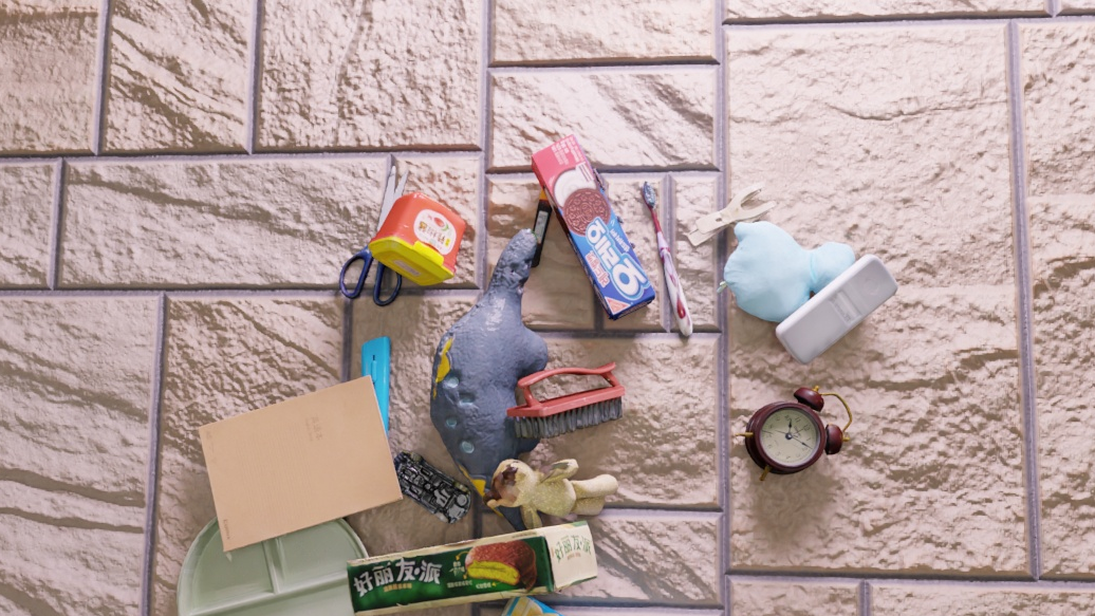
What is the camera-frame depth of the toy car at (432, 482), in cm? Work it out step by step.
Opposite edges: (393, 460), (469, 510)
True size parallel to the image plane ≈ 10.3 cm
Size in pixels = √((469 - 393)² + (510 - 460)²) = 91 px
Focal length ≈ 970 px
Depth = focal length × true size / size in pixels = 970 × 10.3 / 91 = 109.8 cm
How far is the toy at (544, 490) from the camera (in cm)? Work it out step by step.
Opposite edges: (486, 492), (616, 492)
True size parallel to the image plane ≈ 13.9 cm
Size in pixels = 616 - 486 = 130 px
Depth = focal length × true size / size in pixels = 970 × 13.9 / 130 = 103.7 cm
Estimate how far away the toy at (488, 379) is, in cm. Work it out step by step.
Opposite edges: (511, 238), (480, 498)
True size parallel to the image plane ≈ 29.2 cm
Size in pixels = √((511 - 480)² + (498 - 238)²) = 262 px
Depth = focal length × true size / size in pixels = 970 × 29.2 / 262 = 108.1 cm
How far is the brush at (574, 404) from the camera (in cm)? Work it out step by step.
Opposite edges: (507, 416), (621, 385)
True size parallel to the image plane ≈ 12.9 cm
Size in pixels = √((621 - 507)² + (416 - 385)²) = 118 px
Depth = focal length × true size / size in pixels = 970 × 12.9 / 118 = 106.0 cm
